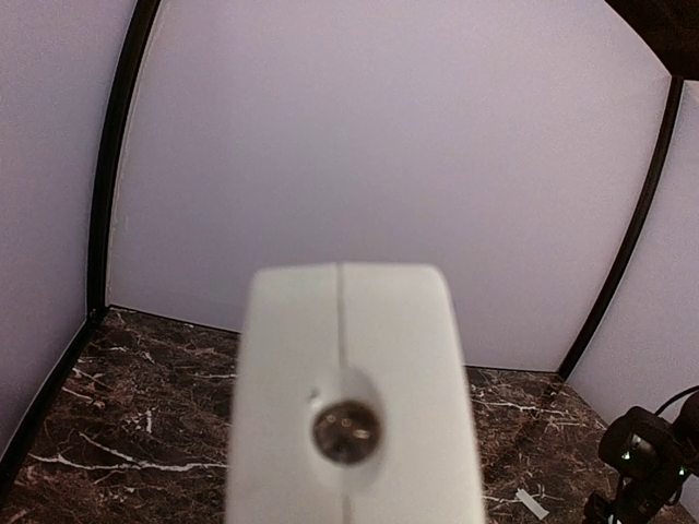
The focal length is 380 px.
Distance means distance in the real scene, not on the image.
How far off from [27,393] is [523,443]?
2.622ft

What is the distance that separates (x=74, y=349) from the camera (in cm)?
49.3

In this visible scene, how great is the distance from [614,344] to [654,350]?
0.450 feet

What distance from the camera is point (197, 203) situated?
58.7 cm

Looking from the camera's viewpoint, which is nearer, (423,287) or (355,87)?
(423,287)

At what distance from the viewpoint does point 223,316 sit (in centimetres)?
66.7

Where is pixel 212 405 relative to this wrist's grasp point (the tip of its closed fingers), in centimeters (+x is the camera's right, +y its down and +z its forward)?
(-17.8, 14.1, 37.9)

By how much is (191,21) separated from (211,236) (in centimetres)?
36.3

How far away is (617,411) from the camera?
0.751 m

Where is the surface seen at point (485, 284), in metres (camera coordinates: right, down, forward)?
(0.314, 0.045, 0.770)

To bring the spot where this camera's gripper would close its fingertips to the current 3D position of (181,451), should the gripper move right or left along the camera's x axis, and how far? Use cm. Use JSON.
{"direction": "left", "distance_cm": 19.0}

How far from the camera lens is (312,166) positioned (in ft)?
1.989

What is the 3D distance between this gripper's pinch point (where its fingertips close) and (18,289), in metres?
0.449

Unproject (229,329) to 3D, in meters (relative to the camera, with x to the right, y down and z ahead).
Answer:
(-0.209, 0.124, 0.682)

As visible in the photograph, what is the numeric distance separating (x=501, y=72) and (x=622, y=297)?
0.701 metres

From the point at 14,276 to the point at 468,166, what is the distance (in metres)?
0.734

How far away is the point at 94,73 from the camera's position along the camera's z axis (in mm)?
388

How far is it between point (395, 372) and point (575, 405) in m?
0.958

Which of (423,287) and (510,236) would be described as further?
(510,236)

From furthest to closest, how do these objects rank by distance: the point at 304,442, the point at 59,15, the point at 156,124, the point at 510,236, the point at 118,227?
the point at 510,236, the point at 118,227, the point at 156,124, the point at 59,15, the point at 304,442

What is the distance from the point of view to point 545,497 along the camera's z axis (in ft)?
1.476

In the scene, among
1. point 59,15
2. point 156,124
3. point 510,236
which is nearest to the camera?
point 59,15

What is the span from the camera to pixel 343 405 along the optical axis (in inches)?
2.47

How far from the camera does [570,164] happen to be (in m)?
0.712

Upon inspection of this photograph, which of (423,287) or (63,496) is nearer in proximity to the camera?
(423,287)

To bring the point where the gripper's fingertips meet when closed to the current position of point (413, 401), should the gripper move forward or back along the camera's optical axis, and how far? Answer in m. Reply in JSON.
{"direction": "back", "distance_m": 0.030}

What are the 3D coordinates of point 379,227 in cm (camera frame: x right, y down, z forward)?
(7.1, -6.5, 67.1)
